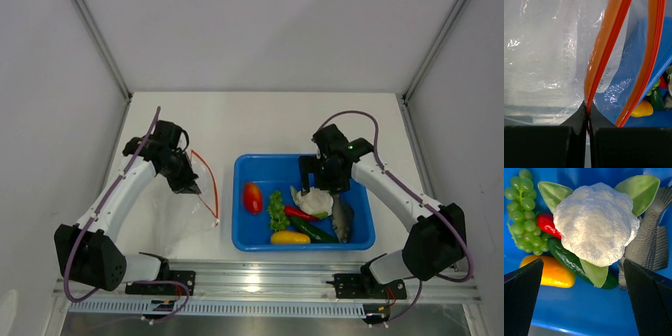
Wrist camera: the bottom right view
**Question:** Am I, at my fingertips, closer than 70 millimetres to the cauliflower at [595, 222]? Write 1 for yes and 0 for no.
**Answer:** 1

